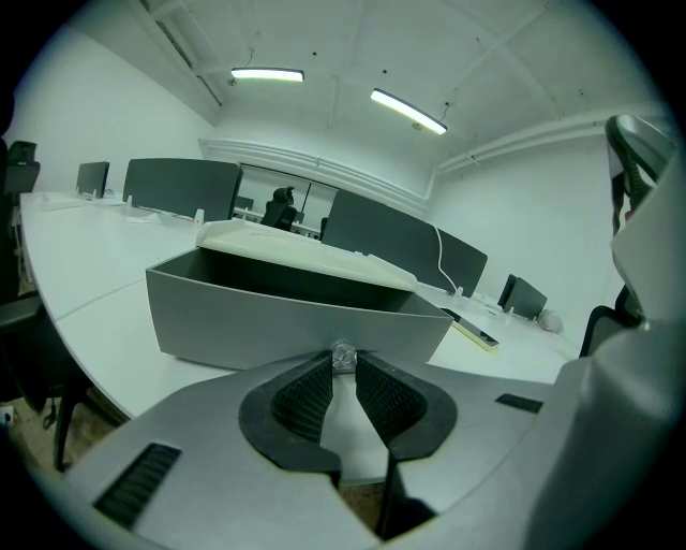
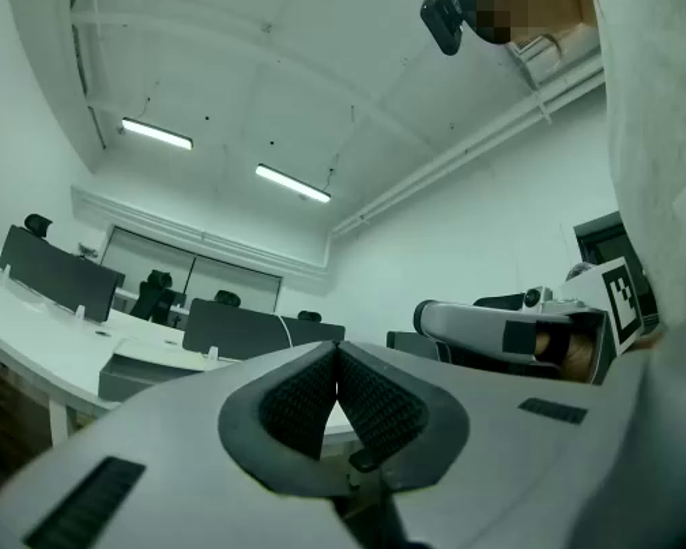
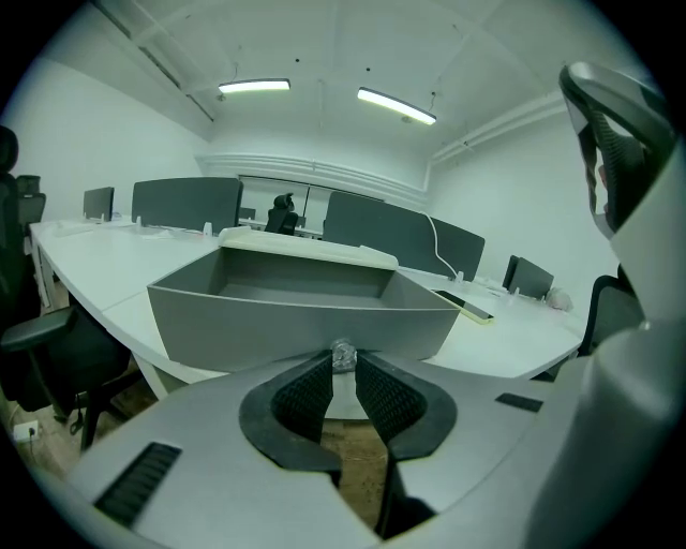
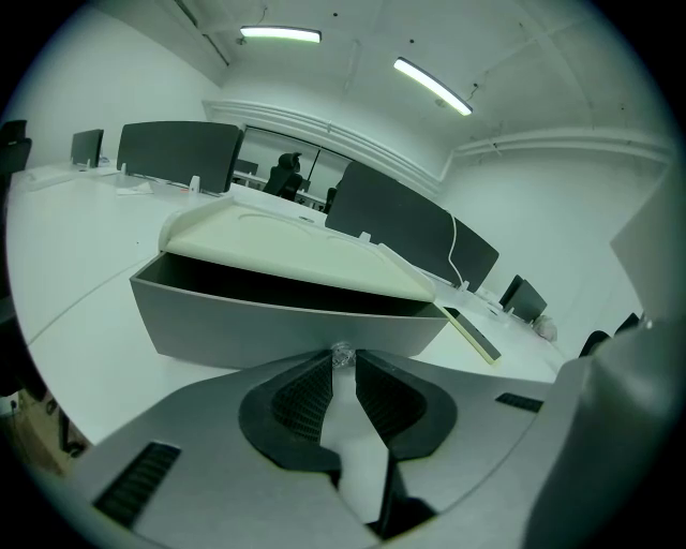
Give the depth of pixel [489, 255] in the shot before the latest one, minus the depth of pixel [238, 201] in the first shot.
-128 centimetres
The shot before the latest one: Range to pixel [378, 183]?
300 centimetres
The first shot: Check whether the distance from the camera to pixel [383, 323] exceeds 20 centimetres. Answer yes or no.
No
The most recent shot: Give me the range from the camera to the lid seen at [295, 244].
14 centimetres
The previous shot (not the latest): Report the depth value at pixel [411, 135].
259 centimetres
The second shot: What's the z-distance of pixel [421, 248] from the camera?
261 centimetres
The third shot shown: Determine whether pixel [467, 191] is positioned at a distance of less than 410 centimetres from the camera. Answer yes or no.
Yes
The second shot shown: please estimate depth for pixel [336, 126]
230 centimetres
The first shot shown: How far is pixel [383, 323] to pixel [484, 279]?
253 centimetres
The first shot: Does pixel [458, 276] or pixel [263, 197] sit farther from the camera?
Pixel [263, 197]
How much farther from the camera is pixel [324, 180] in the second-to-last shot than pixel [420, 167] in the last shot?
69 centimetres
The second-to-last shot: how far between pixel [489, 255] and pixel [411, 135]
277 centimetres
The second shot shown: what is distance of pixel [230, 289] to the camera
363 centimetres
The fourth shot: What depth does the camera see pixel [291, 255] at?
12 centimetres
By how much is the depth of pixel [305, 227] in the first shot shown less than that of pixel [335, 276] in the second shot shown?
127 centimetres
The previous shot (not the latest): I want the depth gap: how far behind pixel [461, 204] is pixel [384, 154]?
53 centimetres
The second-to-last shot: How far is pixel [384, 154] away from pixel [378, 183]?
64 centimetres
